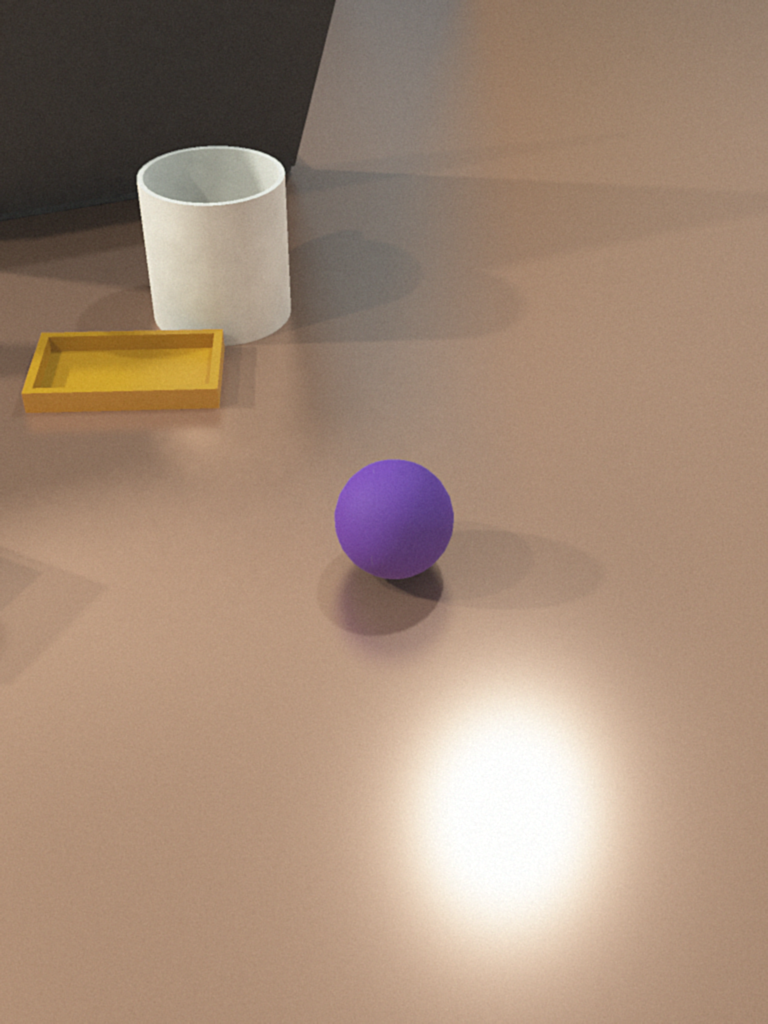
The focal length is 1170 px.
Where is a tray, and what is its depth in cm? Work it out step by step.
Position in the image: (125, 371)
Edge pixels: (28, 373), (222, 368)
Size in the image = √((222 − 28)² + (373 − 368)²) = 194 px
True size ≈ 11.2 cm
Distance from the camera = focal length × true size ÷ size in the image = 1170 × 11.2 ÷ 194 = 67.5 cm
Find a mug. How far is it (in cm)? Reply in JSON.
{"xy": [217, 242], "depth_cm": 68.8}
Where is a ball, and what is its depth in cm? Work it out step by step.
Position in the image: (394, 519)
Edge pixels: (394, 459), (394, 578)
Size in the image = 578 − 459 = 119 px
True size ≈ 5.5 cm
Distance from the camera = focal length × true size ÷ size in the image = 1170 × 5.5 ÷ 119 = 54.1 cm
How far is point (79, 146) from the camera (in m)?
0.822
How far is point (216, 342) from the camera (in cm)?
70.9
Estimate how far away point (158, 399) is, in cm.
67.1
